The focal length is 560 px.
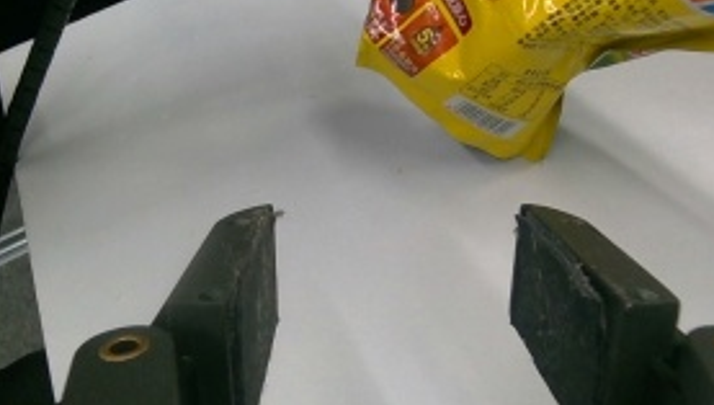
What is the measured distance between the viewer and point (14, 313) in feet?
3.445

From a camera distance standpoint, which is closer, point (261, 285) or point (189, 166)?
point (261, 285)

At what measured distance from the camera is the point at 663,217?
0.220 metres

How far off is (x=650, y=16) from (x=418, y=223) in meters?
0.114

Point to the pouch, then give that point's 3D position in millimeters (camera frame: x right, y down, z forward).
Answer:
(581, 16), at (68, -56, 171)

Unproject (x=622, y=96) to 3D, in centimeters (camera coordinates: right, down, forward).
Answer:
(12.6, -5.0, 26.7)

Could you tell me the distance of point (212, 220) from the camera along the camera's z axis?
259mm

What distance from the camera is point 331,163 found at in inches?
10.61

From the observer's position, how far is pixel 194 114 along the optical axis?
1.017 feet

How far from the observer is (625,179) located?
0.773 feet

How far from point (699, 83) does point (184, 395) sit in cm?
28.0

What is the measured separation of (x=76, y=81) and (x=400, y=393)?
11.16 inches

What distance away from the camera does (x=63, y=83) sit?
34.9 cm

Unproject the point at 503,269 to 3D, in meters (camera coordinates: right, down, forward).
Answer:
(0.057, 0.026, 0.218)

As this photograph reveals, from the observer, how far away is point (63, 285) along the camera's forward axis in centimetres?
24.9

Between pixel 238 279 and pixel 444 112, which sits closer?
pixel 238 279

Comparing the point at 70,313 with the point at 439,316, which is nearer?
the point at 439,316

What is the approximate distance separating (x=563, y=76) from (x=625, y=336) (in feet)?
0.510
